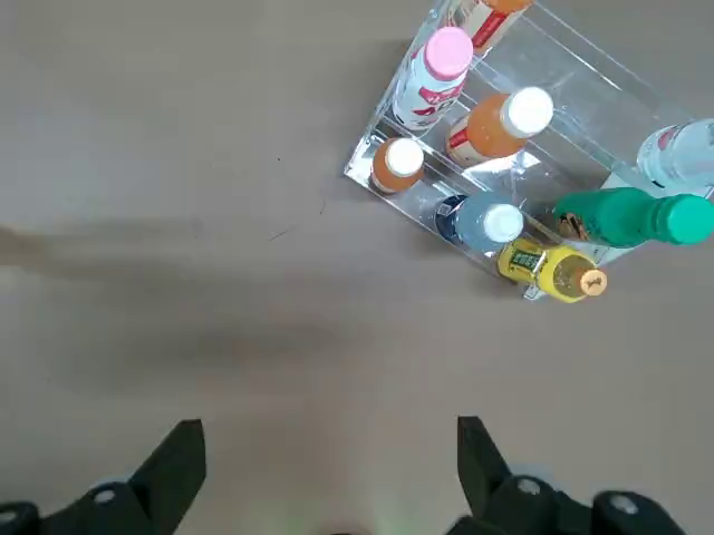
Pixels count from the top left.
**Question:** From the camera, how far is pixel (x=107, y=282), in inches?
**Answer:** Approximately 26.5 inches.

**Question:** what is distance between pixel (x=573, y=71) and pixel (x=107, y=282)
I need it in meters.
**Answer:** My estimate is 0.699 meters.

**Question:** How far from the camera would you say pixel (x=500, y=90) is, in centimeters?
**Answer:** It's 45.4 centimeters away.

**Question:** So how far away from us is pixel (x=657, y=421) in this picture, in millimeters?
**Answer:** The camera is 706 millimeters from pixel (x=657, y=421).

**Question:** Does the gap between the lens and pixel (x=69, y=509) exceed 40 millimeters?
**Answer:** yes

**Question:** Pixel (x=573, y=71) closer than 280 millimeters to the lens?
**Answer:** no

